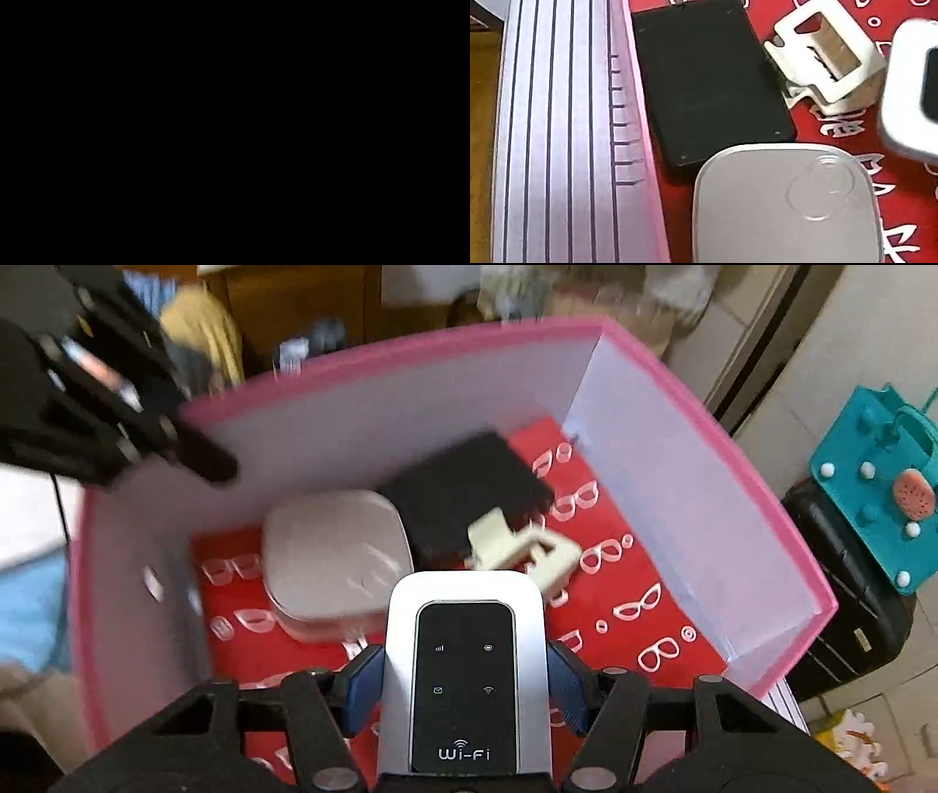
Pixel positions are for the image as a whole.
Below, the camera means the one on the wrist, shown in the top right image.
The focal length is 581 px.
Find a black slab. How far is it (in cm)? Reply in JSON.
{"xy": [709, 85], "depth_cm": 26.2}
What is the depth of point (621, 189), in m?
0.260
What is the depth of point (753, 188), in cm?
23.0
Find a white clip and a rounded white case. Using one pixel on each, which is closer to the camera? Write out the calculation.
White clip: pixel (825, 54), depth: about 27.1 cm
Rounded white case: pixel (783, 232), depth: about 22.0 cm
Depths: 22.0 < 27.1
Closer to the camera: rounded white case
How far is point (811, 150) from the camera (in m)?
0.237
